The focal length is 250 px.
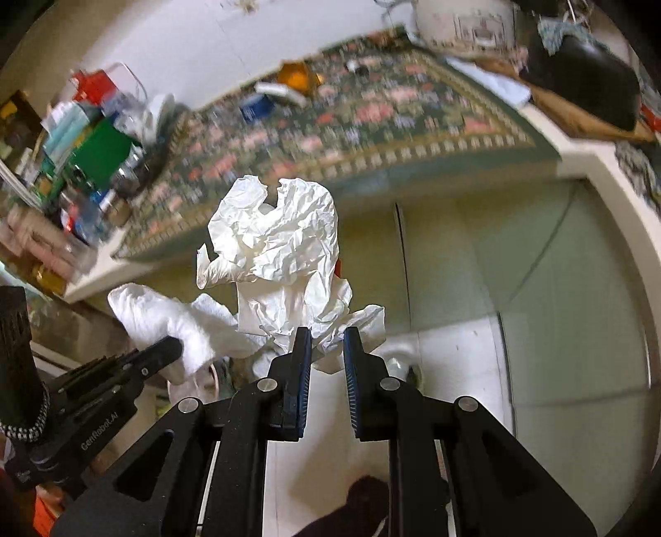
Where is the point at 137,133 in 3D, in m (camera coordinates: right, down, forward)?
(-0.526, -0.392, 0.490)

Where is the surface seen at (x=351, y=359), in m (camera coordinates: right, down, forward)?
(0.011, 0.033, 0.092)

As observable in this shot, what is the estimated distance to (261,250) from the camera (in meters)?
0.113

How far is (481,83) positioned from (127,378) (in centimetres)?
58.3

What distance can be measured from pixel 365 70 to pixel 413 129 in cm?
27.7

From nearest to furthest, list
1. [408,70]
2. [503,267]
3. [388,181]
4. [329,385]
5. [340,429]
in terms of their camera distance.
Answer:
1. [388,181]
2. [408,70]
3. [503,267]
4. [340,429]
5. [329,385]

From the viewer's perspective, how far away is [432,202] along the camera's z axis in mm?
291

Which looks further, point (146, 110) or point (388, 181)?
point (146, 110)

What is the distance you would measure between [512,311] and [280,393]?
80.6 cm

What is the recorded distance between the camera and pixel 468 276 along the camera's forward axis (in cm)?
48.2

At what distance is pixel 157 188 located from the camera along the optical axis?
1.556 ft

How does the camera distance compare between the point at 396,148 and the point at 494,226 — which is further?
the point at 494,226

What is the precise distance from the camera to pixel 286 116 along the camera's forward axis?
0.393 meters

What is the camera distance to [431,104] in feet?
0.921

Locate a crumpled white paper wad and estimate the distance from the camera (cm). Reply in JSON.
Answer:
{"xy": [281, 252], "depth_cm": 11.2}

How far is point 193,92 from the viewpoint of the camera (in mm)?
567

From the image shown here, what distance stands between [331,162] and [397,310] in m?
0.478

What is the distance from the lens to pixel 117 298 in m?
0.160
